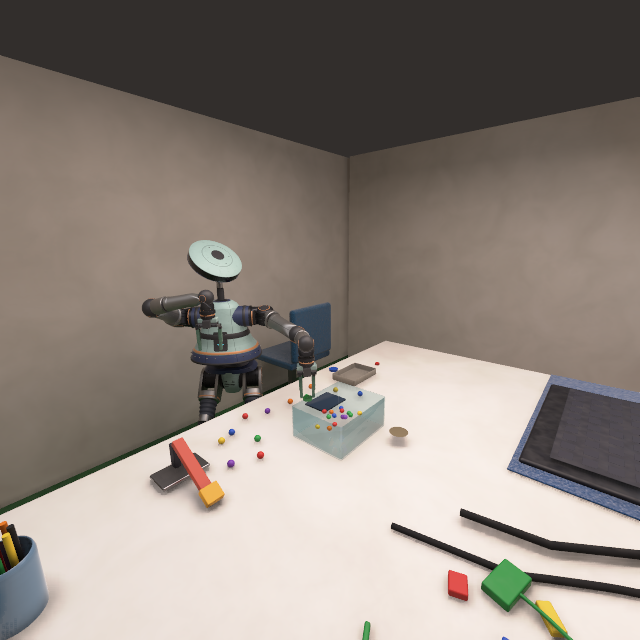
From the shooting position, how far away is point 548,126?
2.587 m

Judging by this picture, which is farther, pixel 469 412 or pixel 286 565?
pixel 469 412

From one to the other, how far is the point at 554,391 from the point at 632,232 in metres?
1.675

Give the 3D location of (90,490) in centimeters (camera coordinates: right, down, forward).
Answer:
(-70.9, 52.7, 103.0)

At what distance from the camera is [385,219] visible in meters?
3.629

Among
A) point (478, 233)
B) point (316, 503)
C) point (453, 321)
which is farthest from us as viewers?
point (453, 321)

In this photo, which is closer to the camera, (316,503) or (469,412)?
(316,503)

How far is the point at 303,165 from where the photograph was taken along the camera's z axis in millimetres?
3324

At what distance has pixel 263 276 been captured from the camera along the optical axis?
3.142 metres

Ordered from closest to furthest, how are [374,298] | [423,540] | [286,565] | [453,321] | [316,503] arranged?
[286,565] → [423,540] → [316,503] → [453,321] → [374,298]

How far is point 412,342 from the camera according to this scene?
369.0 centimetres

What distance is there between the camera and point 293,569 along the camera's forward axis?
77.6 cm

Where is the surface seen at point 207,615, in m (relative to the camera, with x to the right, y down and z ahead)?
(-0.230, 0.605, 0.682)

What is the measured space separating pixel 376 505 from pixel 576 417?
961 millimetres

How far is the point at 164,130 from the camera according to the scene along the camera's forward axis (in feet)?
7.536

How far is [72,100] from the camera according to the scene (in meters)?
1.903

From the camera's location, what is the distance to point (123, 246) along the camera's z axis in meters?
2.208

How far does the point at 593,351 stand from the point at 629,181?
126.7 cm

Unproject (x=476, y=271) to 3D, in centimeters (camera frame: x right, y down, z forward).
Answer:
(146.6, -45.4, 312.2)

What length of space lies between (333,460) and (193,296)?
2.867ft

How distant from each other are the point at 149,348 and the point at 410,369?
1841 mm

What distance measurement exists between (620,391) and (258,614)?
1.869 metres

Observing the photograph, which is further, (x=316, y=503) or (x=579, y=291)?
(x=579, y=291)
